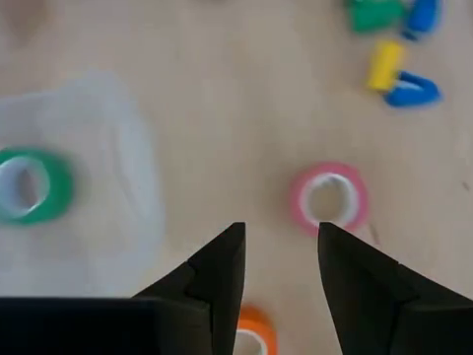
Input: Want the green roll closer to the image centre? Push it from which side, left or right?
Output: left
Input: Starting at the middle of the photo, does the path to the green roll head towards or away from the right border?
Output: away from
Input: If y increases upward from the bottom of the image, is the y of the green roll minus the y of the orange tape positive or negative?
Output: positive
